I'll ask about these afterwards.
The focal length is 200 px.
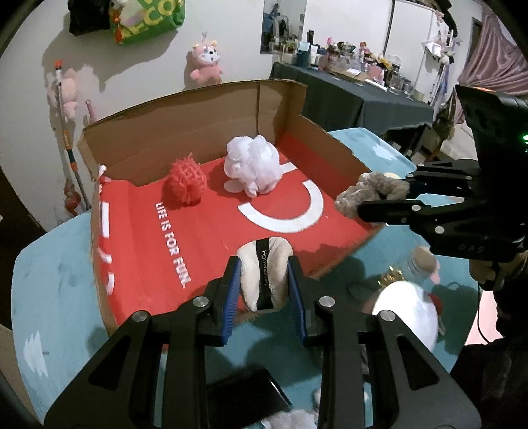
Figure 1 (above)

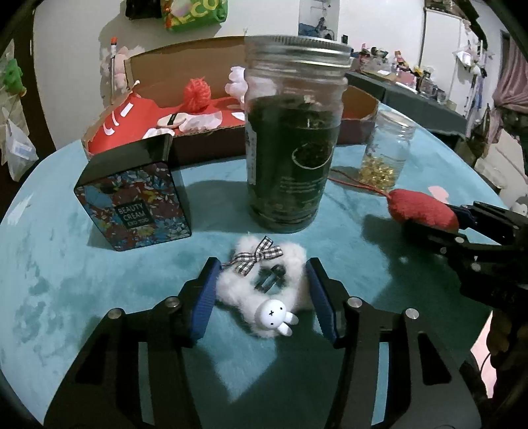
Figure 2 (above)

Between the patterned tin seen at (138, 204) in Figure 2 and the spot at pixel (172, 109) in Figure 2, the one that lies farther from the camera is the spot at pixel (172, 109) in Figure 2.
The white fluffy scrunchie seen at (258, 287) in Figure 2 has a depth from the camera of 10.3 centimetres.
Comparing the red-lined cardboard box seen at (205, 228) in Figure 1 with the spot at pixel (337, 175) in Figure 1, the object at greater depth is the spot at pixel (337, 175) in Figure 1.
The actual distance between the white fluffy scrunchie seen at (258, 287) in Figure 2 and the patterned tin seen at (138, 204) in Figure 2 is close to 8.5 centimetres.
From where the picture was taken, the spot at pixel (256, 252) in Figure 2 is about 11.5 centimetres away.
